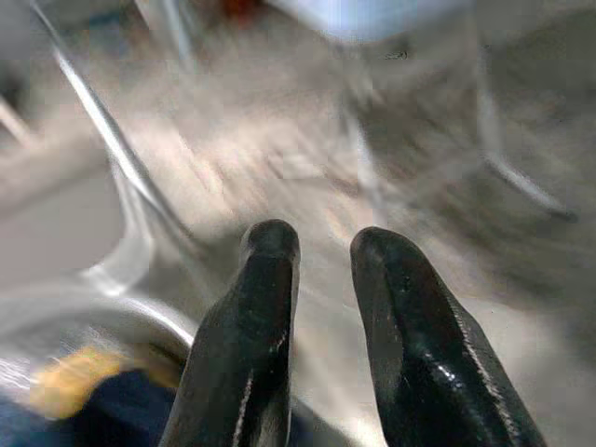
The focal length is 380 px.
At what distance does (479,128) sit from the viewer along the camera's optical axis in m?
1.136

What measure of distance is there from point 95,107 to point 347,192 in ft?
2.106

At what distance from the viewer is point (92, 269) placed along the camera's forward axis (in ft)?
1.630

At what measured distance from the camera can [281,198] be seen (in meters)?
1.055

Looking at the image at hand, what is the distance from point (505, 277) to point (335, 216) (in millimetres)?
422

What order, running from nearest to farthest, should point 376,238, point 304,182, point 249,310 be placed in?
point 249,310, point 376,238, point 304,182

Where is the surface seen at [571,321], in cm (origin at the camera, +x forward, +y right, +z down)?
(80.0, 57.5, 20.8)

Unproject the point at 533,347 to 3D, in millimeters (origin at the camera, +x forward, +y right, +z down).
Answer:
(787, 486, 260)

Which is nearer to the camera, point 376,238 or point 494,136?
point 376,238

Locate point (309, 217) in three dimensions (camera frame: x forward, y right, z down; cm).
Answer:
(100.2, 2.0, -1.8)

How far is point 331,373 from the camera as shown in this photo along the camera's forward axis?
0.774 m

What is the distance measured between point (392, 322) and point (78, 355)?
0.954ft

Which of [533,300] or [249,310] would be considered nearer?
[249,310]

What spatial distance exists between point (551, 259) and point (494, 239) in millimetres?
126

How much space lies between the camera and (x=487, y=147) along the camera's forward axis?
881mm

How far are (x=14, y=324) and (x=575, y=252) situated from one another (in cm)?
102.5

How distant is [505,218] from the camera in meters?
0.928

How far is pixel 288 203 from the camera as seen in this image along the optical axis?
41.03 inches

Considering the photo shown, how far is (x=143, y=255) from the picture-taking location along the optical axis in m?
0.531

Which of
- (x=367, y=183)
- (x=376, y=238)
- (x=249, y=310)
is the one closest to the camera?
(x=249, y=310)

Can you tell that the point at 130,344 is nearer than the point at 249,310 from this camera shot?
No

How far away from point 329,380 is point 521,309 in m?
0.444

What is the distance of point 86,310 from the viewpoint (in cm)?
28.4
